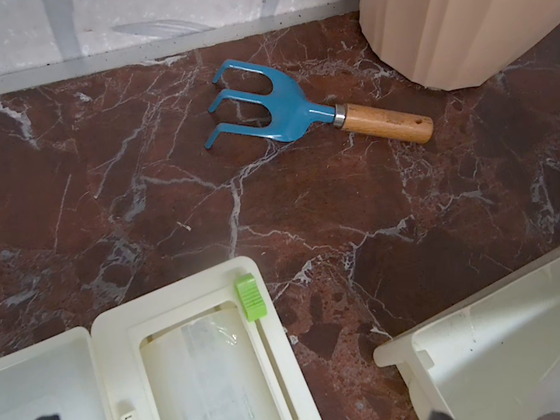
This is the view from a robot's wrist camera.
How far away from the viewer does the spot at pixel (232, 13) sit, in cm? No need to be exact.
Answer: About 42 centimetres
Next: the spot at pixel (153, 342) or the spot at pixel (544, 261), which is closer to the camera?
Answer: The spot at pixel (153, 342)
Give me the depth of the spot at pixel (522, 193). Use cm. No need to be exact.
Answer: About 38 centimetres
Say whether the spot at pixel (132, 147) is located less than 44 centimetres from the camera that shot this. True or false?
Answer: True
I'd like the distance from the camera to the spot at pixel (533, 223). Use cm. No need to be exact.
Answer: About 37 centimetres
